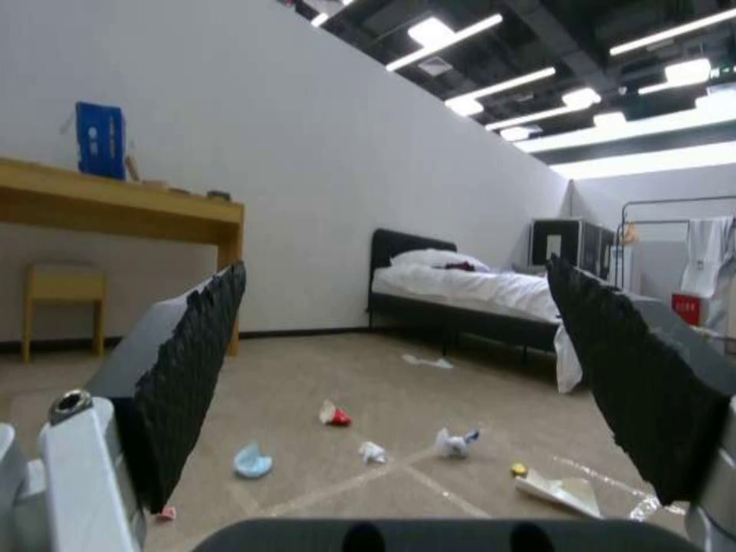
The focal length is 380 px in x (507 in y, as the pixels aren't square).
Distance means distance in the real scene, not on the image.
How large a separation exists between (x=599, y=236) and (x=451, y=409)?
477.9 cm

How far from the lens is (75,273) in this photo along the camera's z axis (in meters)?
2.101

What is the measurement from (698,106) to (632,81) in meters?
1.241

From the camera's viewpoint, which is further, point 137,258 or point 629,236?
point 629,236

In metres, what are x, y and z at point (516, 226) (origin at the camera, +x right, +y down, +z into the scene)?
(2.260, -0.561, 5.730)

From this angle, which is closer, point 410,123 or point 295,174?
point 295,174

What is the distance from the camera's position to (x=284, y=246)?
10.551 feet

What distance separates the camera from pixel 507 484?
4.099 feet

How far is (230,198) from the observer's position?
274.2cm

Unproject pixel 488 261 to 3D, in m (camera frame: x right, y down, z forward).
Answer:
(1.686, -0.140, 5.271)

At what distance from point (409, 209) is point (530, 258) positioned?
2680mm

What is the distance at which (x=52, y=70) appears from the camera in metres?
2.165

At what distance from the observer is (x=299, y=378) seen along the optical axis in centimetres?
217.8

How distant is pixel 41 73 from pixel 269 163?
1446 millimetres

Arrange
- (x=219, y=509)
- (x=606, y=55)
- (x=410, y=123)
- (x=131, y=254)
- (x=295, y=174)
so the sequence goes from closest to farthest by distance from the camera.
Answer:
(x=219, y=509) → (x=131, y=254) → (x=295, y=174) → (x=410, y=123) → (x=606, y=55)

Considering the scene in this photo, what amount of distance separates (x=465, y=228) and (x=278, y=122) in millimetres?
2738

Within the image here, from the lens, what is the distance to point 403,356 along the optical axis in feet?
9.794

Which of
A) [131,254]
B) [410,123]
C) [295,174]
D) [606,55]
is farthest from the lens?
[606,55]

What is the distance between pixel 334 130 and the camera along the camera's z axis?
3.514 meters

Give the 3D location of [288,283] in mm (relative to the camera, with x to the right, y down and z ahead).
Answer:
(-711, 54, 3245)

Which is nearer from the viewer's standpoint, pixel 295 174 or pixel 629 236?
pixel 295 174

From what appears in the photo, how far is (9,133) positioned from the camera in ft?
6.775

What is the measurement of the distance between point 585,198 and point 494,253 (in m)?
2.637
